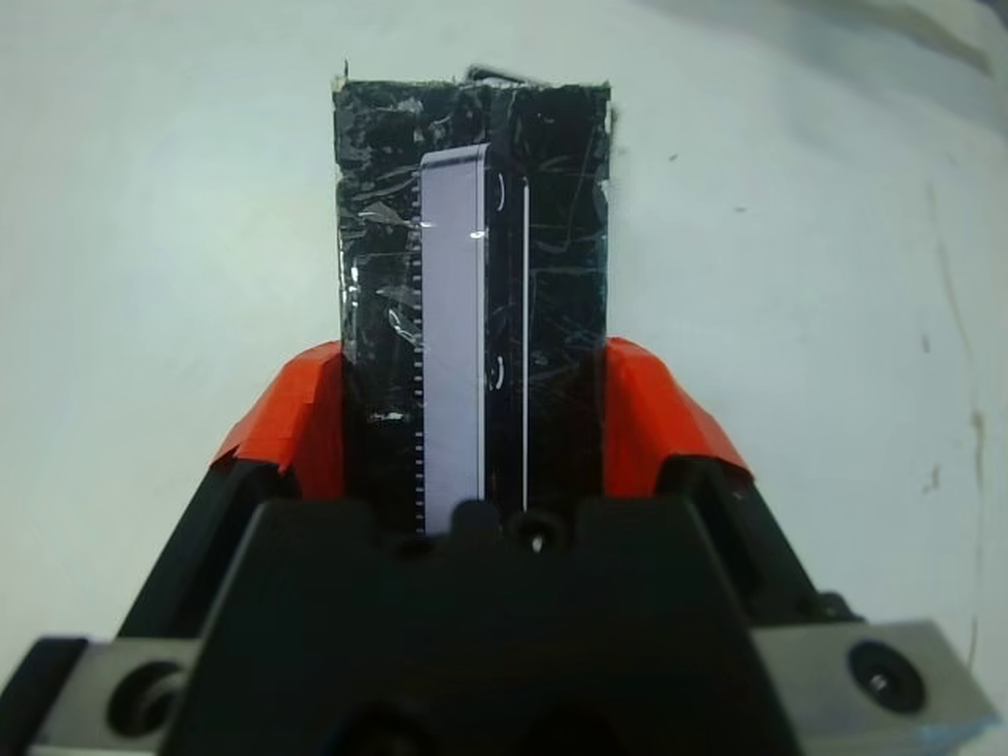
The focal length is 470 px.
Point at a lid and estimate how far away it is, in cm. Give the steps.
Location: (471, 268)
Opposite edges: (340, 306), (605, 297)
Size in the image = sqrt((605 - 340)^2 + (306 - 297)^2) = 265 px
Real size ≈ 6.1 cm
Distance = focal length * real size / size in the image = 470 * 6.1 / 265 = 10.8 cm
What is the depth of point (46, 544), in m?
0.123
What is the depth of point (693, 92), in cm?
19.3
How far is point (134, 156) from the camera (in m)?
0.153
